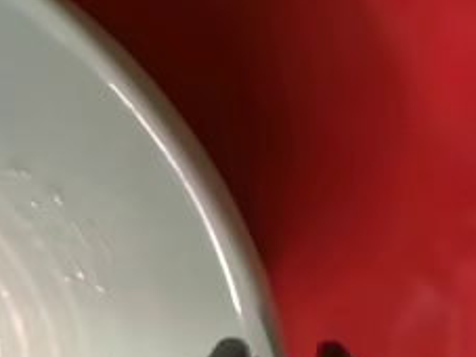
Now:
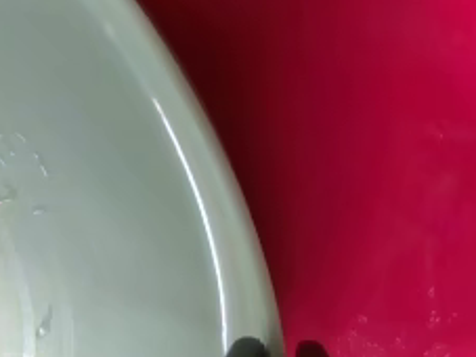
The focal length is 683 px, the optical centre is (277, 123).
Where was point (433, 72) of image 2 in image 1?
[469, 174]
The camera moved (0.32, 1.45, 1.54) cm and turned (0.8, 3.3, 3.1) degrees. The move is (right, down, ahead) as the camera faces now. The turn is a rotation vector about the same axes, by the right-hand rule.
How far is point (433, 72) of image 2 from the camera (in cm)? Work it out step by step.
Match in image 1: (469, 174)
Lens distortion: small
Corrected for the turn = (469, 174) rotated by (-0.8, -3.3, -3.1) degrees = (430, 174)
Parallax in y = 174 - 72 = 102 px
Pixels from centre = 174 - 123 = 51 px
Depth = (focal length * move down - pixels from centre * move ahead) / parallax = (683 * 1.45 - 51 * 1.54) / 102 = (990.35 - 78.54) / 102 = 911.81 / 102 = 8.9 cm
